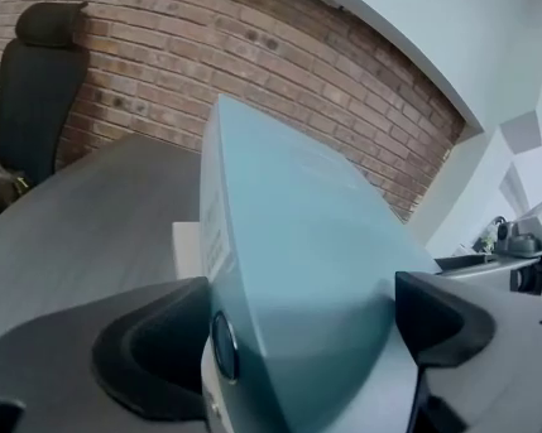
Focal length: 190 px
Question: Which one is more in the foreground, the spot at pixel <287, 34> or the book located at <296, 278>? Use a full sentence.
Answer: In this photo, of the spot at pixel <287, 34> and the book located at <296, 278>, the one closer to the camera is the book located at <296, 278>.

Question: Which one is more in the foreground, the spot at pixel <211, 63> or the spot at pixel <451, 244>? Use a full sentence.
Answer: In this photo, of the spot at pixel <211, 63> and the spot at pixel <451, 244>, the one closer to the camera is the spot at pixel <211, 63>.

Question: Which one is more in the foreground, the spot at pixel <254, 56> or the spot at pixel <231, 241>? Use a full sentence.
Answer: In this photo, of the spot at pixel <254, 56> and the spot at pixel <231, 241>, the one closer to the camera is the spot at pixel <231, 241>.

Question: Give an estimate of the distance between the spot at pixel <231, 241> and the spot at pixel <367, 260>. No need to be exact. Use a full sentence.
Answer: The vector from the spot at pixel <231, 241> to the spot at pixel <367, 260> has a length of 3 in.

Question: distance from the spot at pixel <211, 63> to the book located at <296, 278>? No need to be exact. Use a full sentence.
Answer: The spot at pixel <211, 63> and the book located at <296, 278> are 27 in apart.

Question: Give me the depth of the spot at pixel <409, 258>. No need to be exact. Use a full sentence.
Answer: Looking through the camera, the spot at pixel <409, 258> is about 5 in away.

